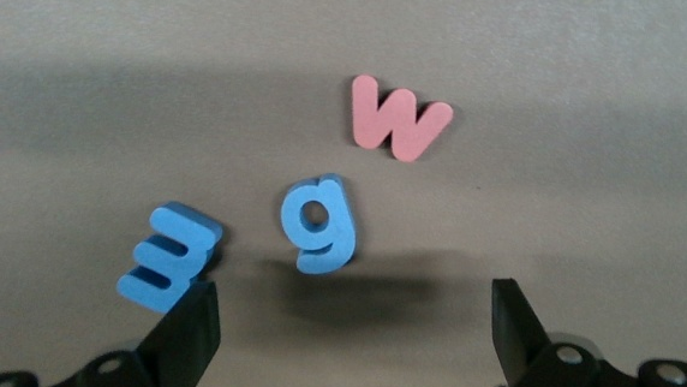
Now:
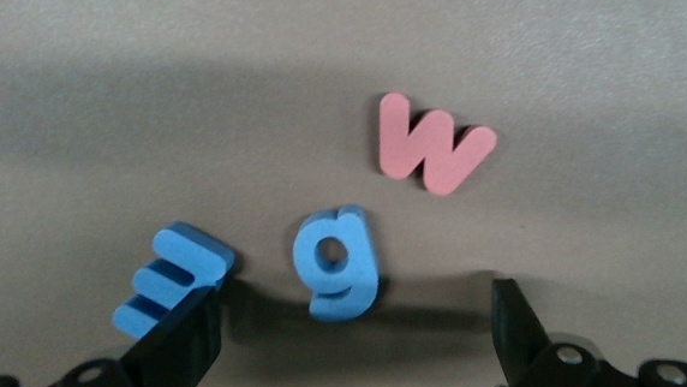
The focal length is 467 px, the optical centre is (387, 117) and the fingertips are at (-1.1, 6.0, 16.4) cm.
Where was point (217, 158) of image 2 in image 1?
[212, 136]
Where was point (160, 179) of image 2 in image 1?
[160, 156]
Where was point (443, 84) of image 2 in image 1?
[407, 67]
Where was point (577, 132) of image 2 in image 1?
[522, 105]
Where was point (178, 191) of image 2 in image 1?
[177, 166]
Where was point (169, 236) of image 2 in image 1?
[164, 213]
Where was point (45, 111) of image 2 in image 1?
[56, 98]
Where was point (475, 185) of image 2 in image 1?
[436, 153]
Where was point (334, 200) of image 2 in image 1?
[315, 169]
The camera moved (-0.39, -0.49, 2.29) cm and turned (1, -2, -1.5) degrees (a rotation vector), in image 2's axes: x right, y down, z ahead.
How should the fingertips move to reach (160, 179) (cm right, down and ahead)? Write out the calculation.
Match in image 1: (160, 156)
Lens distortion: small
Corrected for the turn = (160, 156) rotated by (-1, 2, 1.5) degrees = (178, 158)
Parallax in y = 158 - 179 = -21 px
Pixels from centre = 158 - 117 = 41 px
Depth = (focal length · move down - pixels from centre · move ahead) / parallax = (467 · (-0.49) - 41 · 2.29) / (-21) = (-228.83 - 93.89) / (-21) = -322.72 / (-21) = 15.4 cm
Right of the camera = (x - centre x) · depth / focal length = (160 - 387) · 15.4 / 467 = -7.5 cm
Down from the camera = (y - centre y) · depth / focal length = (179 - 117) · 15.4 / 467 = 2.0 cm
Offset = (right, down, depth) - fingertips = (-7.5, 2.0, 15.4) - (-1.1, 6.0, 16.4) = (-6.4, -4.0, -1.0) cm
Between the fingers? no
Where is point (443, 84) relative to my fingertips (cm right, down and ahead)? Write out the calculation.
Match in image 1: (407, 67)
Lens distortion: small
Corrected for the turn = (407, 67) rotated by (-1, 2, 1.5) degrees = (425, 76)
Parallax in x = 425 - 443 = -18 px
Pixels from centre = 425 - 387 = 38 px
Depth = (focal length · move right - pixels from centre · move ahead) / parallax = (467 · (-0.39) - 38 · 2.29) / (-18) = (-182.13 - 87.02) / (-18) = -269.15 / (-18) = 15.0 cm
Right of the camera = (x - centre x) · depth / focal length = (443 - 387) · 15.0 / 467 = 1.8 cm
Down from the camera = (y - centre y) · depth / focal length = (84 - 117) · 15.0 / 467 = -1.1 cm
Offset = (right, down, depth) - fingertips = (1.8, -1.1, 15.0) - (-1.1, 6.0, 16.4) = (2.9, -7.1, -1.4) cm
Between the fingers? no
